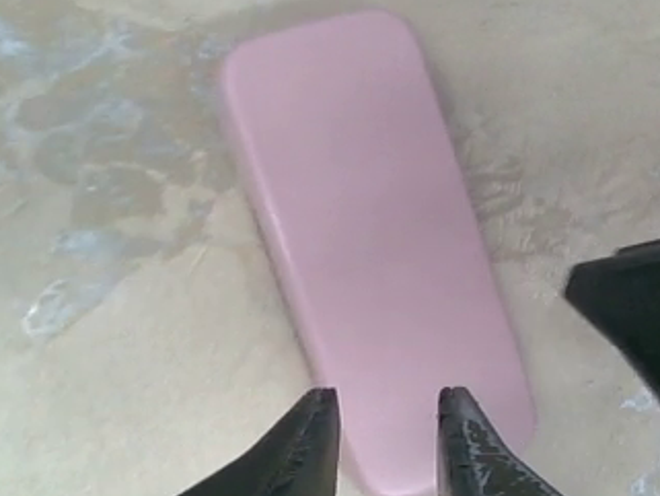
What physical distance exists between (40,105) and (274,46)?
0.078m

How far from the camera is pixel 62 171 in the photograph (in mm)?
271

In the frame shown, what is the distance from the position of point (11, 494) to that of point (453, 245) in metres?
0.163

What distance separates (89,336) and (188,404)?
3.9 centimetres

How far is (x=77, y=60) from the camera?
0.896 ft

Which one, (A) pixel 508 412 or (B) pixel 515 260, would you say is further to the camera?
(B) pixel 515 260

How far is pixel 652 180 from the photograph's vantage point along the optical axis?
1.064ft

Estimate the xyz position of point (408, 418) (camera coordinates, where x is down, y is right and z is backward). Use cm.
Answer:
(5.7, 2.6, -26.5)

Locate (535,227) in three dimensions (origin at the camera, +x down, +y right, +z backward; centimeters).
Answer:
(-0.8, 8.2, -31.1)

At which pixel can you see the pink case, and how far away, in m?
(371, 254), 0.263 m

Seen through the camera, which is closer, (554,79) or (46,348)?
(46,348)

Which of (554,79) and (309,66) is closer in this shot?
(309,66)

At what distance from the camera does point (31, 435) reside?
0.266m

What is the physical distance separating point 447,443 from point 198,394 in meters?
0.178

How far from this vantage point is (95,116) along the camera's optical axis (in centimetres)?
27.4

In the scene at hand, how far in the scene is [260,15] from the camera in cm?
28.7

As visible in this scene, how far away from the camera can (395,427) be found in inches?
10.39

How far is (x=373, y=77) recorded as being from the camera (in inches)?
10.44
